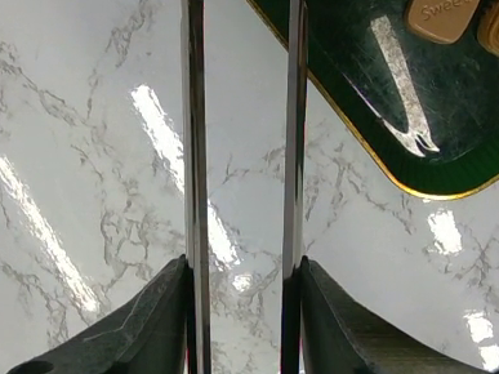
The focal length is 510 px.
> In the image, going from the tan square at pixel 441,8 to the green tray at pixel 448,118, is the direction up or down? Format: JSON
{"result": "down"}
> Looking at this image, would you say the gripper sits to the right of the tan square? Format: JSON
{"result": false}
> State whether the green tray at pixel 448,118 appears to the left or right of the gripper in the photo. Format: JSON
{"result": "right"}
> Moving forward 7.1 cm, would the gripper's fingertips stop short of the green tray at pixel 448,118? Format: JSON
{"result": true}
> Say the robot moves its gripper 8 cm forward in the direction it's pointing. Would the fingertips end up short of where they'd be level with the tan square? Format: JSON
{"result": true}
